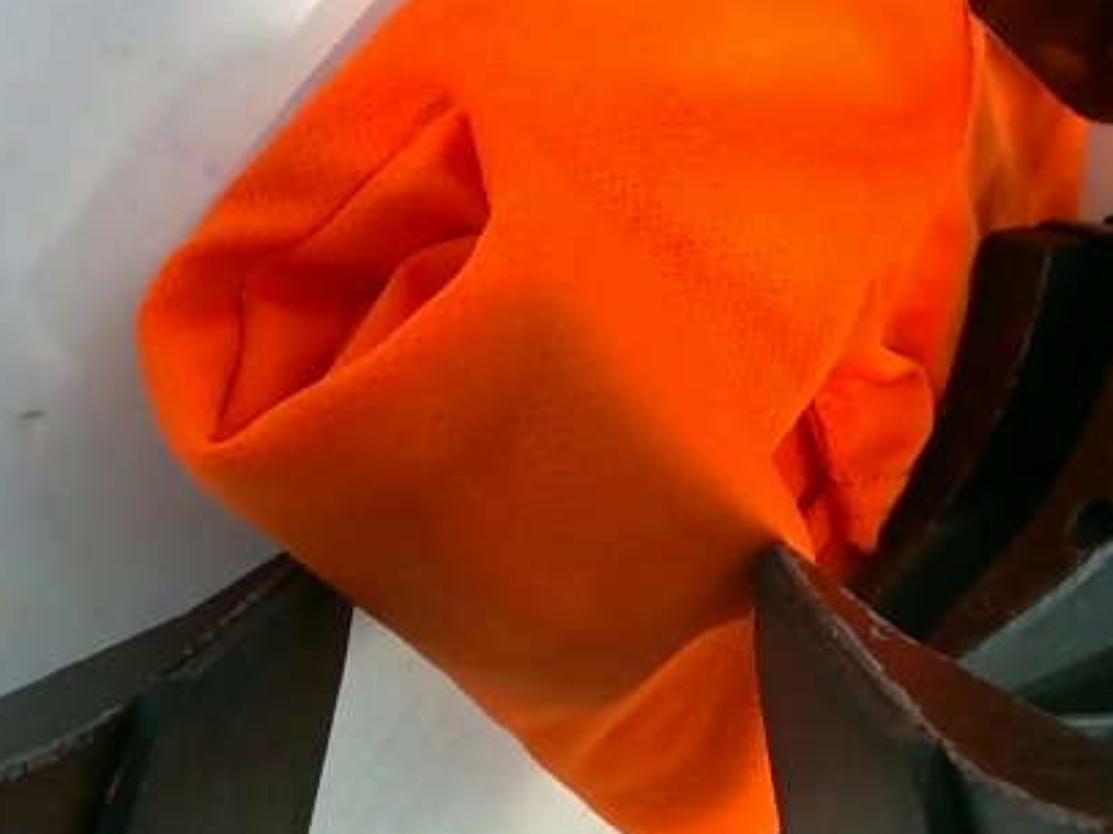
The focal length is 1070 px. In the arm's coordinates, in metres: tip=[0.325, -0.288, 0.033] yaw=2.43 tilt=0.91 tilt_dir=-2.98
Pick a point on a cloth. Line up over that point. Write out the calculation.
Cloth: at (575, 307)
Where the gripper would land: (549, 566)
Offset right in the picture ~ -0.009 m, ignoring height (the point only appears right of the landing spot because of the viewpoint)
Offset up in the picture ~ 0.038 m
Picture right, in the arm's axes = (cos(yaw), sin(yaw)) = (cos(2.43), sin(2.43)) = (-0.757, 0.653)
Picture up, in the arm's axes = (-sin(yaw), cos(yaw)) = (-0.653, -0.757)
Move = offset right * picture right + offset up * picture up = -0.009 * (-0.757, 0.653) + 0.038 * (-0.653, -0.757) = (-0.018, -0.035) m
Goal = tip + move = (0.325, -0.288) + (-0.018, -0.035) = (0.307, -0.323) m
Distance to move = sqrt((-0.018)**2 + (-0.035)**2) = 0.039 m
Lined up already (within 0.02 m)? 0.039 >= 0.02, so no
